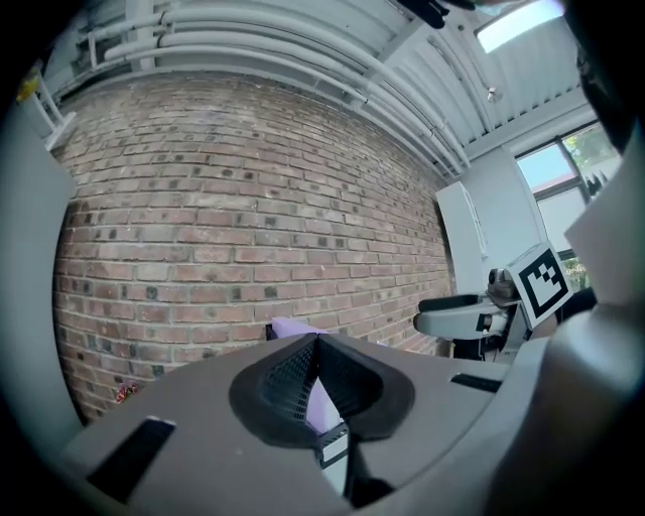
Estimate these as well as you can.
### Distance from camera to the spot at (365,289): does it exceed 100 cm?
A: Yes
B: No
B: No

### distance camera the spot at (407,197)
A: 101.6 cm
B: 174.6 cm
A: 101.6 cm

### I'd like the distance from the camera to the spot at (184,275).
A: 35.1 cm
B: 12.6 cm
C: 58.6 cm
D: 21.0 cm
A: 35.1 cm

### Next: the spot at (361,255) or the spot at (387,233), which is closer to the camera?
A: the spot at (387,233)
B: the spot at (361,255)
B: the spot at (361,255)

